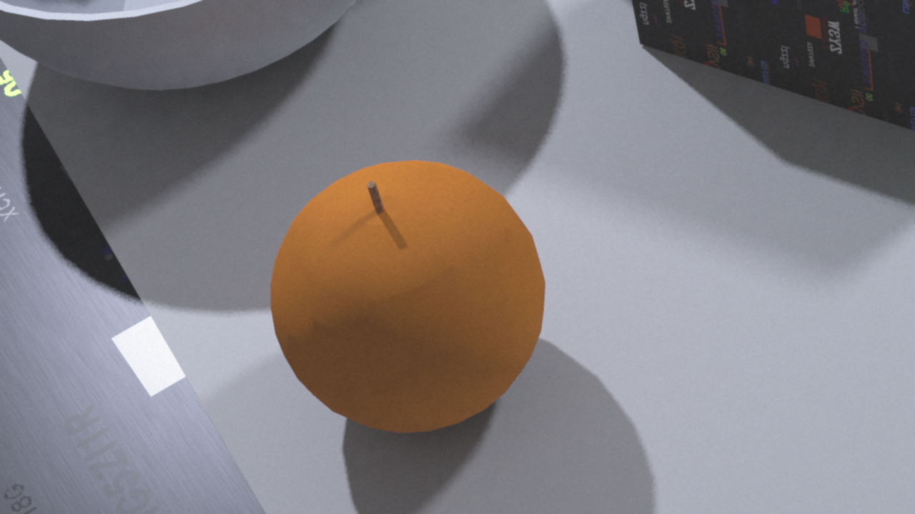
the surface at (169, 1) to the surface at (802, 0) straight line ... 241 mm
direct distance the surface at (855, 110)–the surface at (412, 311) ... 179 mm
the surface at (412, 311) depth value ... 586 mm
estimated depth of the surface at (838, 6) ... 657 mm
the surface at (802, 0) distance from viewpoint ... 664 mm
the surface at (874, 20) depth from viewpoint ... 652 mm
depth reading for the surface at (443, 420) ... 610 mm
